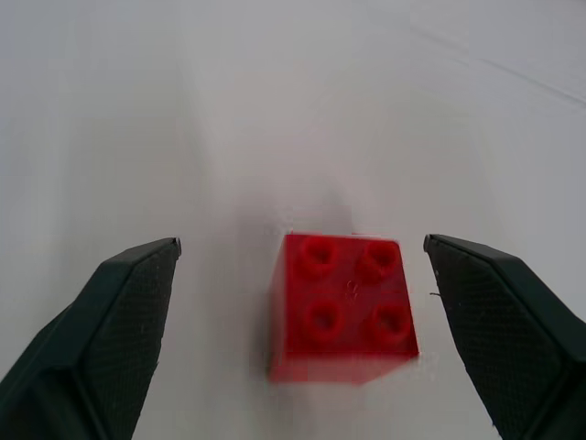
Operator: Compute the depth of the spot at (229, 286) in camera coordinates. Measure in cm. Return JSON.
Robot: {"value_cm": 12}
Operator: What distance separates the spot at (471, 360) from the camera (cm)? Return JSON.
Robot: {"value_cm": 8}
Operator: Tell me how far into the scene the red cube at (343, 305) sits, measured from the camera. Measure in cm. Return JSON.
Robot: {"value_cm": 9}
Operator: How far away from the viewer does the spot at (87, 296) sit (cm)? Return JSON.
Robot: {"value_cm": 6}
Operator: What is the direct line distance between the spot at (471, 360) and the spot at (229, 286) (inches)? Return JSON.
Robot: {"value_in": 3}
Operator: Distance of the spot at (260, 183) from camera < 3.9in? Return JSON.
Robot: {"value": false}
